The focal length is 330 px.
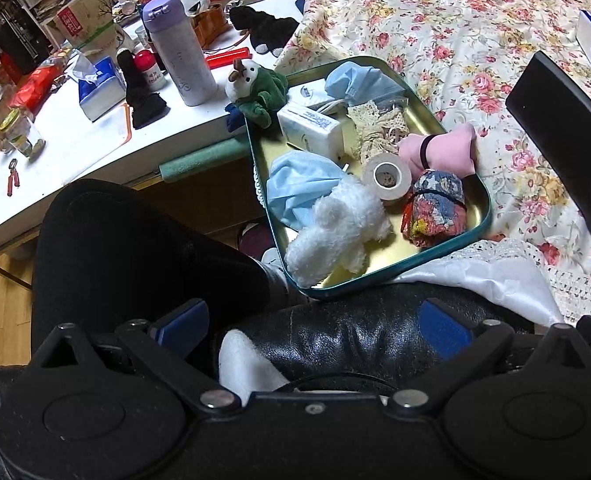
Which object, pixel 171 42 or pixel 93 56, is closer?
pixel 171 42

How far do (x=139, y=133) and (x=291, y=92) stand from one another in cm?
26.8

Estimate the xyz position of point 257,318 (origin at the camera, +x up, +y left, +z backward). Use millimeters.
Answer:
(-66, 32, -267)

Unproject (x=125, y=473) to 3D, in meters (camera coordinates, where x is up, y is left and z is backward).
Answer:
(-0.040, 0.029, -0.040)

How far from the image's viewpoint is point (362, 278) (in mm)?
254

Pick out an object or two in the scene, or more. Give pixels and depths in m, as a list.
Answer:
- shallow teal metal tin (486, 207): 0.261 m

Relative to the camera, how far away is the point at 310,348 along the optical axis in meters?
0.234

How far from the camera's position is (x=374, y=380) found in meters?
0.212

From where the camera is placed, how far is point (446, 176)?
253 millimetres

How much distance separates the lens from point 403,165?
29.2 centimetres

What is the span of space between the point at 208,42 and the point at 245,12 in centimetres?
9.8

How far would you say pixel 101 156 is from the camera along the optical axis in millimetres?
471

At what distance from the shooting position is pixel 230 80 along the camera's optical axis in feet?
1.075

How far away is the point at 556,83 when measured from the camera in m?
0.188

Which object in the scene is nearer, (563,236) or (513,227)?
(563,236)

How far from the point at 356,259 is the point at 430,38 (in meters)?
0.298

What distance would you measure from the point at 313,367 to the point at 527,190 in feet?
0.763

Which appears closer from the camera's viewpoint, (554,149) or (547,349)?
(547,349)
